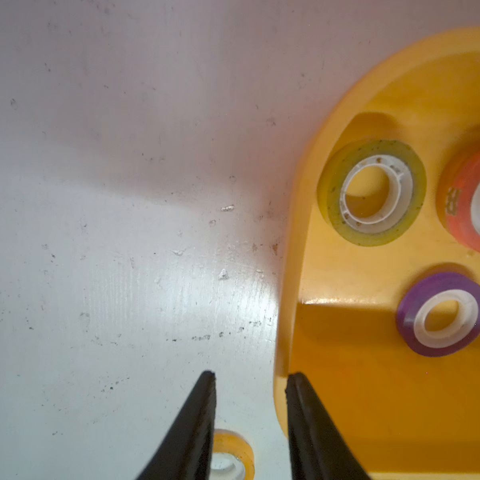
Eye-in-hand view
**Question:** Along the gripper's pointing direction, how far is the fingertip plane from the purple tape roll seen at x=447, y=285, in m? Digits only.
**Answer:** 0.067

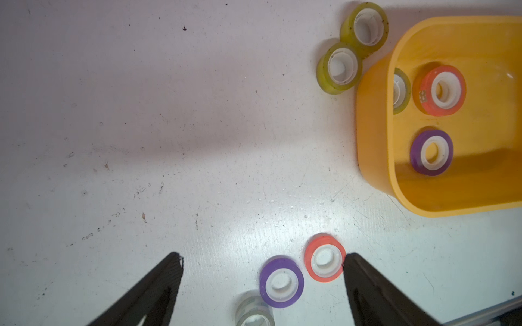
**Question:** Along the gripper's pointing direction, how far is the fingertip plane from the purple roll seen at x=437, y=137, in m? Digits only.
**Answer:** 0.149

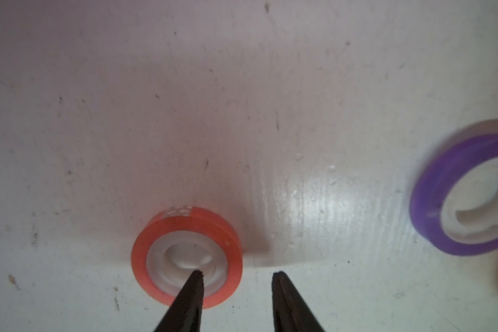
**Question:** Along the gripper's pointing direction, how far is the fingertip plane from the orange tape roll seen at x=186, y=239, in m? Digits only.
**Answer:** 0.010

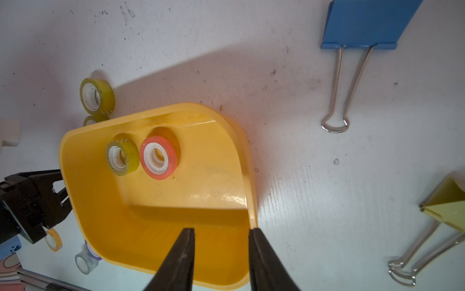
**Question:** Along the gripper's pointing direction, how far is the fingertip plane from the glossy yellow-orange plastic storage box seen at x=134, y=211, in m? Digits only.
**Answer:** 0.133

